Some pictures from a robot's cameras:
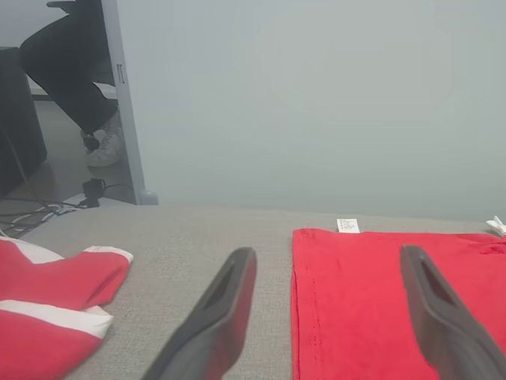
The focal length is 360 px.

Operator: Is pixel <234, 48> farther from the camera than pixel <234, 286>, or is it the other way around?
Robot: Pixel <234, 48> lies farther out.
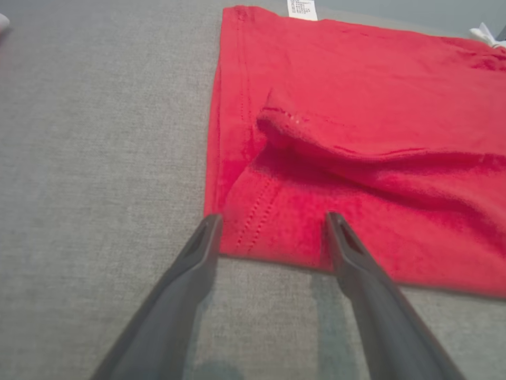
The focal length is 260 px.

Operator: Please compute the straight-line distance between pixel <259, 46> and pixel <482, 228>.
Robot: About 179 mm.
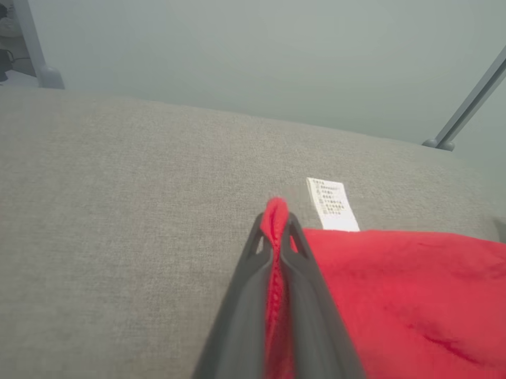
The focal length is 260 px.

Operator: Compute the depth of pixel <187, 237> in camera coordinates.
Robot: I'd say 172 mm.
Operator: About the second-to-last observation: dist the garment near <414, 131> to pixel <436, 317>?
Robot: It's about 106 mm.
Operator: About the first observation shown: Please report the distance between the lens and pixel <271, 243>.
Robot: Roughly 416 mm.
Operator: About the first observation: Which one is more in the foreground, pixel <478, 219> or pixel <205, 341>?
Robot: Pixel <205, 341>, I think.
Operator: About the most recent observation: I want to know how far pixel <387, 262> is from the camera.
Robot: 163 mm, roughly.
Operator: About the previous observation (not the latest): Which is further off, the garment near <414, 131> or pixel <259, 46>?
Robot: Probably pixel <259, 46>.
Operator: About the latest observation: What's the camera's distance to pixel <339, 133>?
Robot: Roughly 350 mm from the viewpoint.
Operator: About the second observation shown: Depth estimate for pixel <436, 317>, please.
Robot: 97 mm or so.
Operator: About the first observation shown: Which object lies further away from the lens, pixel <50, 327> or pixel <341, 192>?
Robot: I'd go with pixel <341, 192>.
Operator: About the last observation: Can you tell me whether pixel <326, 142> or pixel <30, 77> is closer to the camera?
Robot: The nearer one is pixel <326, 142>.
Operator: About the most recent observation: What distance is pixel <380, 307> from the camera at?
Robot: It's about 146 mm away.
